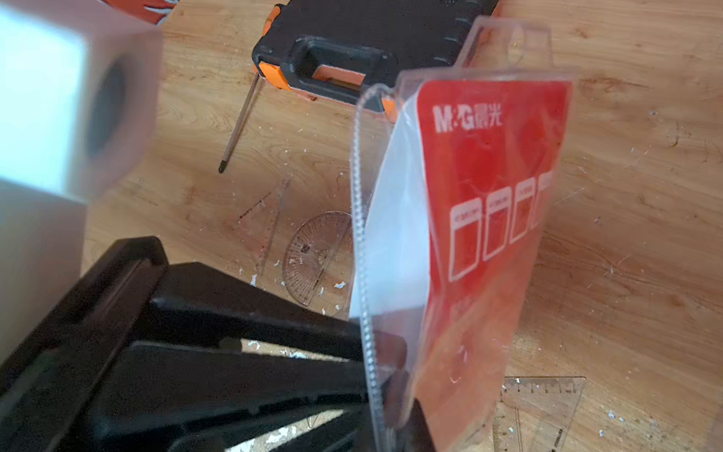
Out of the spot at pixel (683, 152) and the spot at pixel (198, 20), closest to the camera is the spot at pixel (683, 152).
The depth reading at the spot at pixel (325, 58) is forty-five centimetres.
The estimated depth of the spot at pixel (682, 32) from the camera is thirty-four centimetres.
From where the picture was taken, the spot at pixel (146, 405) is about nine centimetres away.
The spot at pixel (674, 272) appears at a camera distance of twenty-seven centimetres.
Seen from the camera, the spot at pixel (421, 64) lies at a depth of thirty-seven centimetres.
